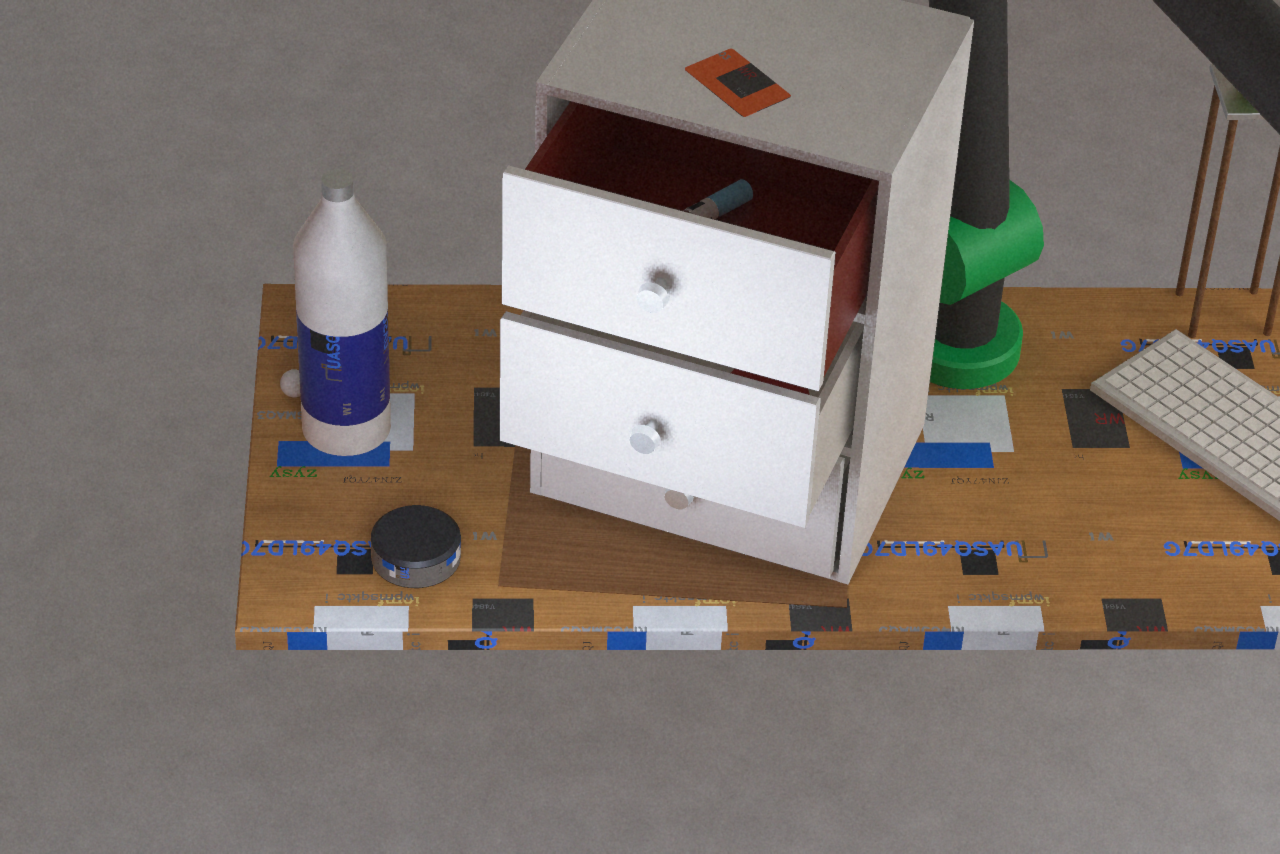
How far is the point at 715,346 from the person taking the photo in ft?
9.296

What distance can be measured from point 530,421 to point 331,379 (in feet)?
0.927

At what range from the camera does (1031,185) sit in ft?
15.742

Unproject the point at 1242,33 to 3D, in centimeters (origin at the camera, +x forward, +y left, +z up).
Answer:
(279.1, -51.1, 33.4)

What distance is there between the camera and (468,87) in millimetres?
4929

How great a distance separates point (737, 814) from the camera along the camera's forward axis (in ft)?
12.764

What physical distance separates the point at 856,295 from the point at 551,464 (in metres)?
0.415

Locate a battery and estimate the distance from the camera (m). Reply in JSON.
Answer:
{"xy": [723, 201], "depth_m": 2.980}

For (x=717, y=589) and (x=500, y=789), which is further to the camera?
(x=500, y=789)

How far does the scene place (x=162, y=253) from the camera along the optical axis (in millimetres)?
4619

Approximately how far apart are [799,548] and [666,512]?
134 millimetres

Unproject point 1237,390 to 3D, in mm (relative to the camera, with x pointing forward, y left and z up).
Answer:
(3324, -604, 37)

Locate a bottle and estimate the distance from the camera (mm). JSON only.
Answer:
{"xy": [342, 323], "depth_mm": 3119}

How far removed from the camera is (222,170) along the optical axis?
4762 millimetres

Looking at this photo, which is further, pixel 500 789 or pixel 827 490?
pixel 500 789

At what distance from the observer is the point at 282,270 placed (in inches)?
181.11

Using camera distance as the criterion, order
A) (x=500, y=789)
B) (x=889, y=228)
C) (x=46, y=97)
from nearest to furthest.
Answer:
(x=889, y=228), (x=500, y=789), (x=46, y=97)

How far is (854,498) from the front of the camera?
10.003 ft

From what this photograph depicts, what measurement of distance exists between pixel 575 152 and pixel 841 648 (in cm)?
53.9
